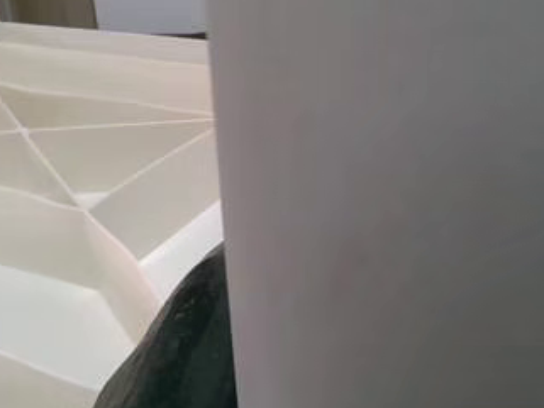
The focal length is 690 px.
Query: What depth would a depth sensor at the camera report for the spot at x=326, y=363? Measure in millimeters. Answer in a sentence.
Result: That's 55 millimetres.
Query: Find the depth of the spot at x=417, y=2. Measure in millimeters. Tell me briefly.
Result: 48 millimetres, roughly.
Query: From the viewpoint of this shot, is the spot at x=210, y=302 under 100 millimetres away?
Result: Yes
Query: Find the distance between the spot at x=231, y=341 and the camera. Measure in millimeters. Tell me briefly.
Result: Close to 68 millimetres.
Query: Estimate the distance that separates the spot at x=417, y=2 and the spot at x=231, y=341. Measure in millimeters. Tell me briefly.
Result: Somewhere around 37 millimetres.
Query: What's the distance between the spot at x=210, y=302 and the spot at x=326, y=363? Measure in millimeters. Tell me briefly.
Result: About 20 millimetres apart.
